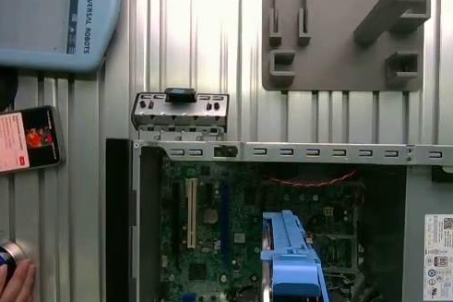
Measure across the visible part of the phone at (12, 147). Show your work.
Actual size ≈ 7.4 cm
Endpoints: (7, 113), (16, 170)
Apparent size = √((16 − 7)² + (170 − 113)²) = 58 px
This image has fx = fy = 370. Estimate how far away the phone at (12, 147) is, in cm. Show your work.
Distance from the camera = focal length × actual size ÷ apparent size = 370 × 7.4 ÷ 58 = 47.2 cm
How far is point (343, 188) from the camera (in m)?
0.462
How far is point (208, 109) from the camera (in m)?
0.343
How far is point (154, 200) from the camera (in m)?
0.411
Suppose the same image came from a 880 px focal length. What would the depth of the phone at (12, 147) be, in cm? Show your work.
Distance from the camera = focal length × actual size ÷ apparent size = 880 × 7.4 ÷ 58 = 112.3 cm
